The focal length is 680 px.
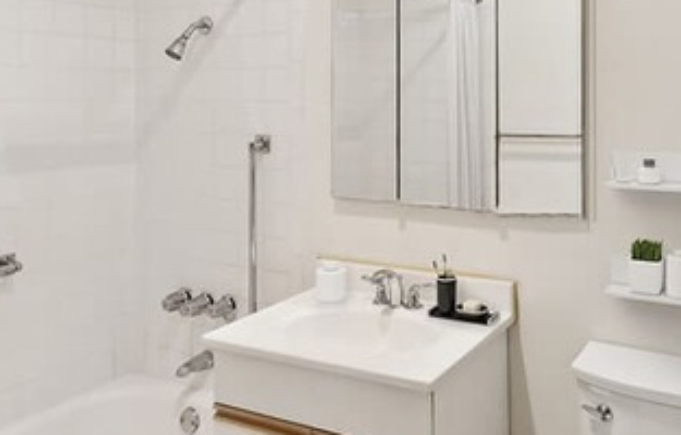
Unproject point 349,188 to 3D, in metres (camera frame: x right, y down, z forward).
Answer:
(0.04, -0.10, 2.17)

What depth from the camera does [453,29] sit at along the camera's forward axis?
1918 mm

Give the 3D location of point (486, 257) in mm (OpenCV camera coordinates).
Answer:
(427, 115, 1940)

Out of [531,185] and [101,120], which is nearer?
[531,185]

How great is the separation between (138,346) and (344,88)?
1321 millimetres

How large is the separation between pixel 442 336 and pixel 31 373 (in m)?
1.46

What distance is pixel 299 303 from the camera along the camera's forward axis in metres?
2.13

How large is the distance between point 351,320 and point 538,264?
0.57 meters

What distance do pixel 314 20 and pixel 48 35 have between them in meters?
0.91

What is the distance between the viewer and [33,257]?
246 cm

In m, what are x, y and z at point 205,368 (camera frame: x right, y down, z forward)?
(-0.45, 0.52, 2.48)

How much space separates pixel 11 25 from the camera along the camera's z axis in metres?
2.32

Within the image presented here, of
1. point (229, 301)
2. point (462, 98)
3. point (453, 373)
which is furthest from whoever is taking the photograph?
point (229, 301)

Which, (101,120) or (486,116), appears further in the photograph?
(101,120)

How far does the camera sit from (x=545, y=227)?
1.83 metres

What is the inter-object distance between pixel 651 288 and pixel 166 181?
1.76 metres

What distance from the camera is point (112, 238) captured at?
2.67 metres

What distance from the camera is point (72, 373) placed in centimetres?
260

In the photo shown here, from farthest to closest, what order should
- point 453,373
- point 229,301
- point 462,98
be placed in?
1. point 229,301
2. point 462,98
3. point 453,373

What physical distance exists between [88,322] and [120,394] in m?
0.28

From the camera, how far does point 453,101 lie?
1951mm

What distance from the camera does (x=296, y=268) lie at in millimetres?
2315

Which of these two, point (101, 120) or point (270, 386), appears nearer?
point (270, 386)
